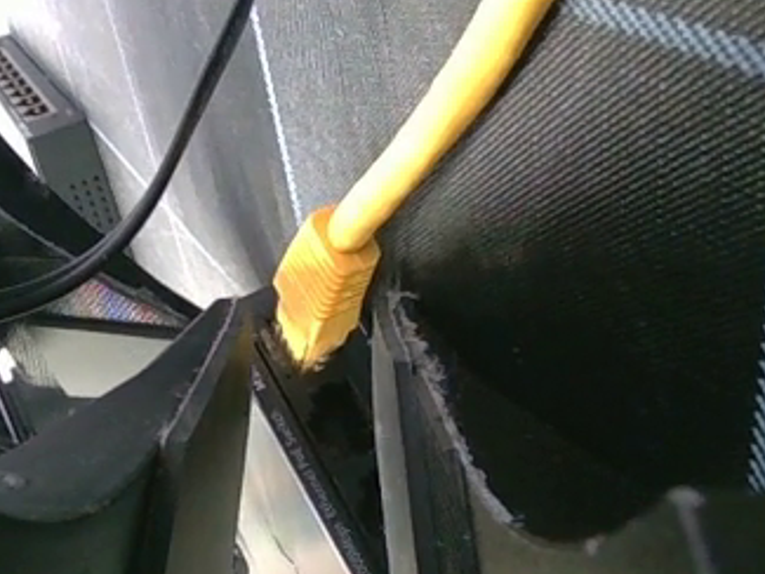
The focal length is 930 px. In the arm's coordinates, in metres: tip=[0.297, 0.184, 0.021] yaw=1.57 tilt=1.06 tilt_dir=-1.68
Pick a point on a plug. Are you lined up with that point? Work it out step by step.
Plug: at (321, 288)
Spot straight below the gripper: (311, 319)
Offset right in the picture ~ 0.004 m
Offset up in the picture ~ 0.012 m
Picture right, in the arm's axes = (cos(yaw), sin(yaw)) = (cos(1.57), sin(1.57)) = (0.001, 1.000)
Picture up, in the arm's axes = (-sin(yaw), cos(yaw)) = (-1.000, 0.001)
Move = offset right * picture right + offset up * picture up = 0.004 * (0.001, 1.000) + 0.012 * (-1.000, 0.001) = (-0.012, 0.004) m
Target = tip + move = (0.297, 0.184) + (-0.012, 0.004) = (0.285, 0.188) m
Length of the move = sqrt((-0.012)**2 + 0.004**2) = 0.013 m
Lined up (within 0.02 m)? 0.013 < 0.02, so yes
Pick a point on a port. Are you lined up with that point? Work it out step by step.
Port: at (297, 358)
Spot straight below the gripper: (311, 319)
Offset right in the picture ~ 0.001 m
Offset up in the picture ~ -0.008 m
Picture right, in the arm's axes = (cos(yaw), sin(yaw)) = (cos(1.57), sin(1.57)) = (0.001, 1.000)
Picture up, in the arm's axes = (-sin(yaw), cos(yaw)) = (-1.000, 0.001)
Move = offset right * picture right + offset up * picture up = 0.001 * (0.001, 1.000) + (-0.008) * (-1.000, 0.001) = (0.008, 0.001) m
Target = tip + move = (0.297, 0.184) + (0.008, 0.001) = (0.305, 0.185) m
Length of the move = sqrt(0.008**2 + 0.001**2) = 0.008 m
Lined up (within 0.02 m)? 0.008 < 0.02, so yes
